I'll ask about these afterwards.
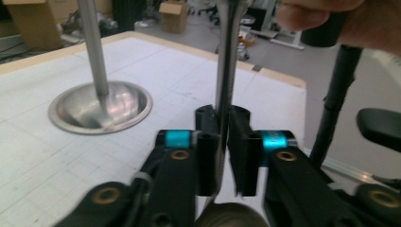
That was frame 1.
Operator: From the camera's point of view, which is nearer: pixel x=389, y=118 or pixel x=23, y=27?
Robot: pixel x=389, y=118
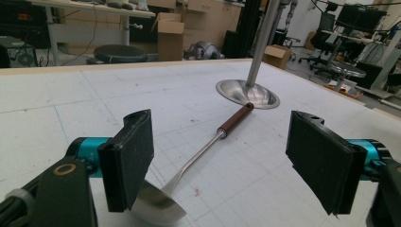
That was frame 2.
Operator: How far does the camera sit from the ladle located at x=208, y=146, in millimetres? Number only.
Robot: 273
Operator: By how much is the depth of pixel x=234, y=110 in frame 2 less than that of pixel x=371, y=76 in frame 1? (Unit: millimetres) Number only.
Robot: 2177
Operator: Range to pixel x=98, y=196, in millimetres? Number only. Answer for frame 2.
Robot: 188
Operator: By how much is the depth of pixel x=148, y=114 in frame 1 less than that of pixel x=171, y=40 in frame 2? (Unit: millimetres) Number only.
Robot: 1983
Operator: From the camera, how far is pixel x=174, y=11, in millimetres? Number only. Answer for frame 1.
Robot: 2699
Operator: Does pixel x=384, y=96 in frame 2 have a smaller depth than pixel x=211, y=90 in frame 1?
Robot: no
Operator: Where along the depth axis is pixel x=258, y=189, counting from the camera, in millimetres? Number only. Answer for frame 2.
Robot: 228
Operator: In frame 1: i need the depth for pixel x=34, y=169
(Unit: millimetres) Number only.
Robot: 218
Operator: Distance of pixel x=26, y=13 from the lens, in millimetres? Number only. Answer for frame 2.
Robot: 1803
